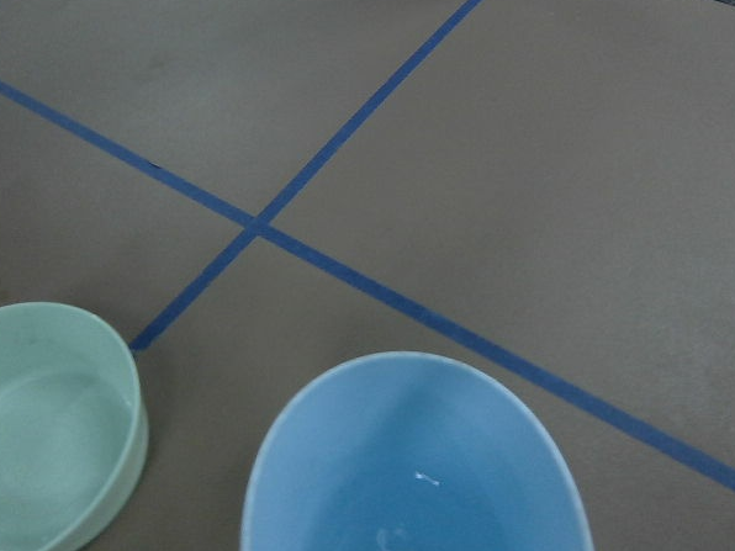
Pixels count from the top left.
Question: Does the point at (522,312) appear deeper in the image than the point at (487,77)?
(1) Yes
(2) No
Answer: (2)

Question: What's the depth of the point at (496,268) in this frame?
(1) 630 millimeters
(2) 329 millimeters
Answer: (2)

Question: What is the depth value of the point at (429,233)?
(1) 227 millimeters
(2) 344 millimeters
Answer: (2)

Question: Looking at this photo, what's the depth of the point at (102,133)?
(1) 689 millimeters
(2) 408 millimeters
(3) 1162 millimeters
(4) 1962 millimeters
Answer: (2)

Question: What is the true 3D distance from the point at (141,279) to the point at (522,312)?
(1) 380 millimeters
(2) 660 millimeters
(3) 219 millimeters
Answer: (3)

